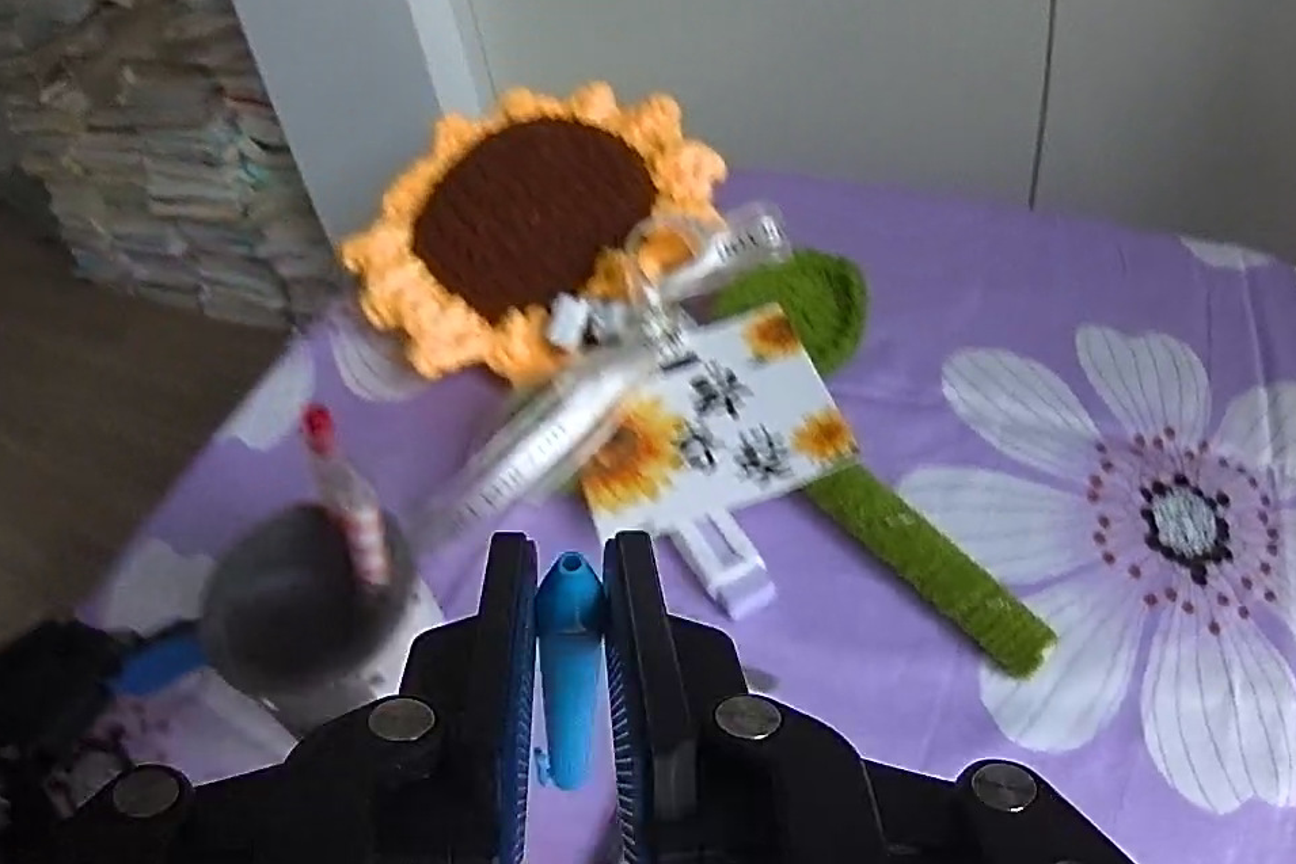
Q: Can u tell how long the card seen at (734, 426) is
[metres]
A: I'd guess 0.110 metres.
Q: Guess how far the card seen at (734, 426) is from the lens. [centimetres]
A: Roughly 34.1 centimetres.
